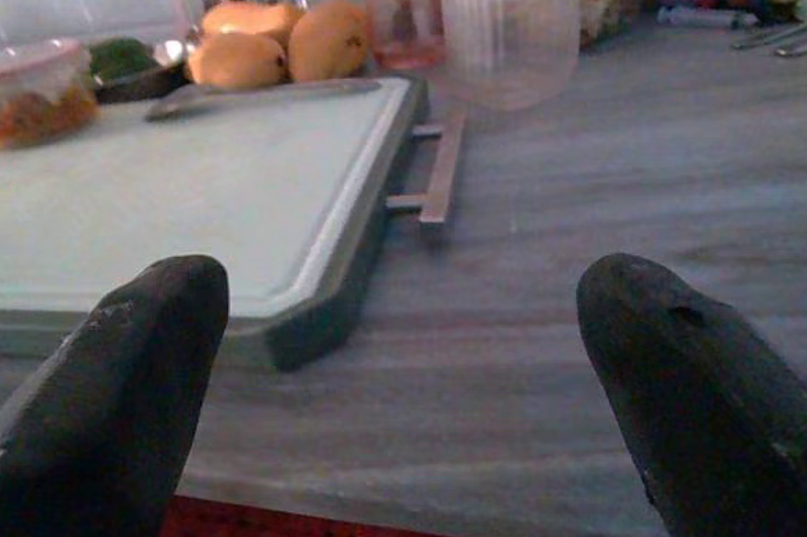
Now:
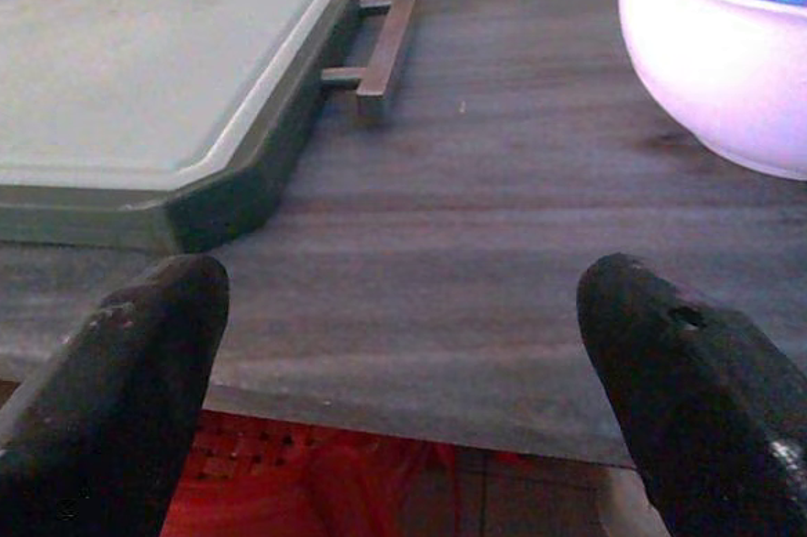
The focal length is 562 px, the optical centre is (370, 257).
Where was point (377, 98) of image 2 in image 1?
[439, 223]
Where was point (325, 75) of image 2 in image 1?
[390, 202]
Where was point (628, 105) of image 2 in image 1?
[664, 218]
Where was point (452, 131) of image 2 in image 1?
[506, 249]
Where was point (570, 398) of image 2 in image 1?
[634, 504]
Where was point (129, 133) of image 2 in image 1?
[227, 264]
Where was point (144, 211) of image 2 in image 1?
[247, 337]
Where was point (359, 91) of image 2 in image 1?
[422, 217]
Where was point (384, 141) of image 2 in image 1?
[446, 260]
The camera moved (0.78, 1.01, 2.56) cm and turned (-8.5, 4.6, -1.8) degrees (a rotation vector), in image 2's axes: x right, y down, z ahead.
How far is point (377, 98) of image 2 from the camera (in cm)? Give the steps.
Match in image 1: (439, 223)
Lens distortion: small
Without the rotation = (439, 223) rotated by (8.5, -4.6, 1.8) degrees = (397, 140)
Shift in y = 140 - 98 = 42 px
Pixels from centre = 140 - 257 = -117 px
Depth = (focal length · move down - pixels from centre · move ahead) / shift = (562 · 1.01 - (-117) · 2.56) / 42 = (567.62 - (-299.52)) / 42 = 867.14 / 42 = 20.6 cm
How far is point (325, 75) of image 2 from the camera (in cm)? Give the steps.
Match in image 1: (390, 202)
Lens distortion: small
Without the rotation = (390, 202) rotated by (8.5, -4.6, 1.8) degrees = (348, 116)
Shift in y = 116 - 75 = 41 px
Pixels from centre = 116 - 257 = -141 px
Depth = (focal length · move down - pixels from centre · move ahead) / shift = (562 · 1.01 - (-141) · 2.56) / 41 = (567.62 - (-360.96)) / 41 = 928.58 / 41 = 22.6 cm
